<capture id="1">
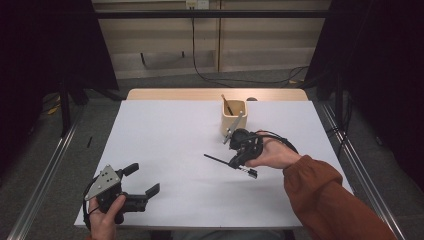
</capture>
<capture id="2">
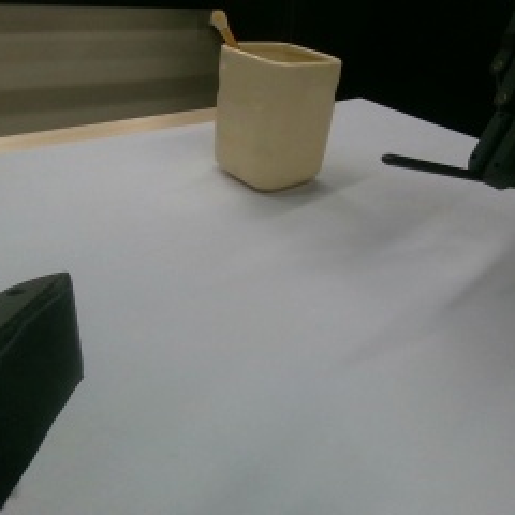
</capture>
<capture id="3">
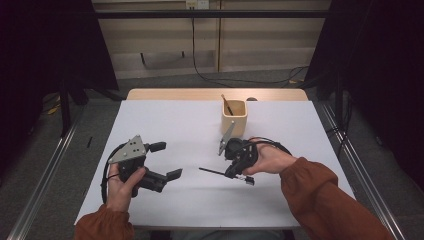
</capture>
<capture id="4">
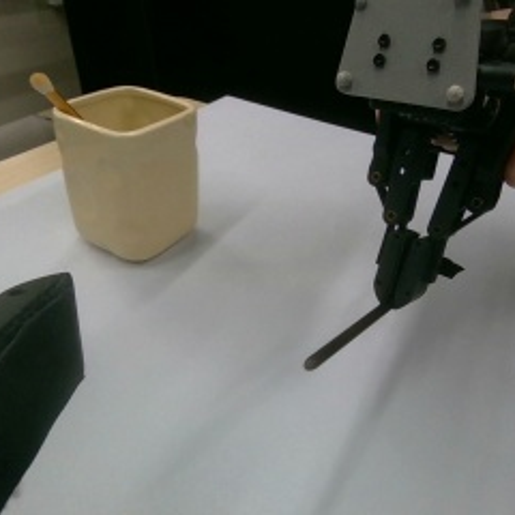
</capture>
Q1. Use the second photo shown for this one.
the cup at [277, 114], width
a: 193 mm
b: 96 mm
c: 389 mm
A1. b

